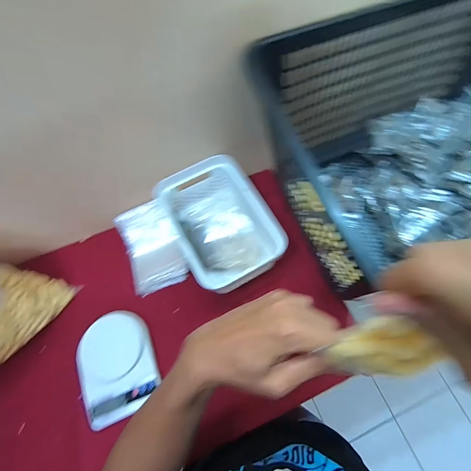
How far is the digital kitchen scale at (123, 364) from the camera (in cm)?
50.5
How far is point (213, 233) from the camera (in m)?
0.50
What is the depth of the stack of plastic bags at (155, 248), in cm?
58.6
